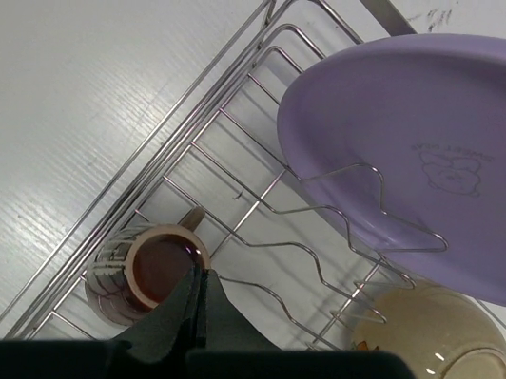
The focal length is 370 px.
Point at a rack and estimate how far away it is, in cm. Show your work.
Location: (220, 161)
Edge pixels: (134, 151), (347, 329)
Span in pixels = √((347 - 134)² + (329 - 151)²) = 278 px
True span ≈ 23.0 cm
Depth = focal length · true span / span in pixels = 370 · 23.0 / 278 = 30.6 cm
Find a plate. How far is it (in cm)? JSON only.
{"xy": [414, 116], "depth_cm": 17.6}
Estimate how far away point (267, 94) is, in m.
0.283
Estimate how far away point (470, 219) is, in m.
0.215
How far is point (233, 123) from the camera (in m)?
0.282
